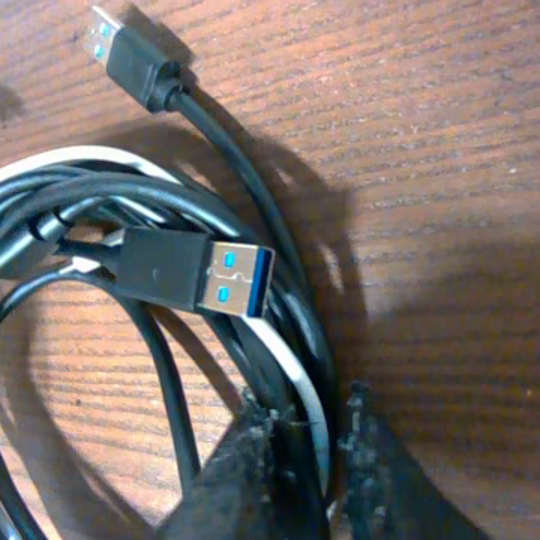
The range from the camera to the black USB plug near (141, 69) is 5 in.
